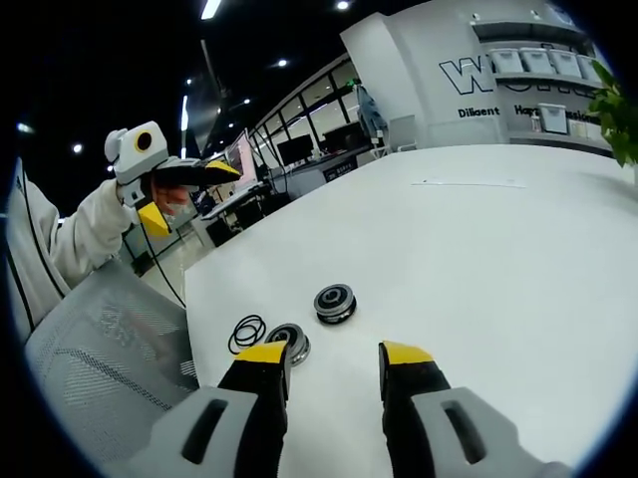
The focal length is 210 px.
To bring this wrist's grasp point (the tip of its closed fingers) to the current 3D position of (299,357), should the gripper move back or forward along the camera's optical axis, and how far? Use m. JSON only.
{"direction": "forward", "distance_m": 0.040}

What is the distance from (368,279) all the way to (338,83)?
401.9 cm

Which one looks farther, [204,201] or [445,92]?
[204,201]

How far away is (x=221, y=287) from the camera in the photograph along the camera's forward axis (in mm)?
359

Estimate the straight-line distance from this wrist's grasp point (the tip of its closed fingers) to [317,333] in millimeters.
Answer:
74

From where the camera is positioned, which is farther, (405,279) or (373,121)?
(373,121)

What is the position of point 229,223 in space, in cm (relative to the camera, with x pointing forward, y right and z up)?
(396.2, -202.9, 42.9)

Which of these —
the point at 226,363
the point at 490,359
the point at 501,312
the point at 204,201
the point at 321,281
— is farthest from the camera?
the point at 204,201

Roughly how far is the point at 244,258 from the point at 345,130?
3222 millimetres

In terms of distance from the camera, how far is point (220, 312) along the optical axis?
0.285 metres

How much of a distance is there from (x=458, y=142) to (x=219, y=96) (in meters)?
1.112

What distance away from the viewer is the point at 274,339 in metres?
0.177

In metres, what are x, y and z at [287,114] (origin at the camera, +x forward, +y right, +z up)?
(4.173, -0.969, 3.040)

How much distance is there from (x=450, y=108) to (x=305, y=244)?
8.179ft

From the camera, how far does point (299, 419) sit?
0.380ft

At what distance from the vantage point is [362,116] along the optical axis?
219.6 centimetres

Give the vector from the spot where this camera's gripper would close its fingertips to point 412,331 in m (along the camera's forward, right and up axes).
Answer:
(0.032, 0.065, -0.011)

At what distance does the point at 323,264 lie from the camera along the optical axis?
0.305 metres

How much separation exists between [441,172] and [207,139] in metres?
0.915

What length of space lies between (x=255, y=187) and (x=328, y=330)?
0.697 metres

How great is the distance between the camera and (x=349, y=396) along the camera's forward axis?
0.125 metres

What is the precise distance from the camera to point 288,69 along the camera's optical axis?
110.30 inches

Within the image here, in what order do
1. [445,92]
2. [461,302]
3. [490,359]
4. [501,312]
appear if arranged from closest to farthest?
[490,359] < [501,312] < [461,302] < [445,92]

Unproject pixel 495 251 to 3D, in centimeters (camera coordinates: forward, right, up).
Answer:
(18.8, 19.2, -0.8)

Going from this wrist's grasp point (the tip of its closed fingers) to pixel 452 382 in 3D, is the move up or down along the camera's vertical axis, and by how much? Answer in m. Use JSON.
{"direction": "down", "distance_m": 0.033}

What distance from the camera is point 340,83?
2.956m
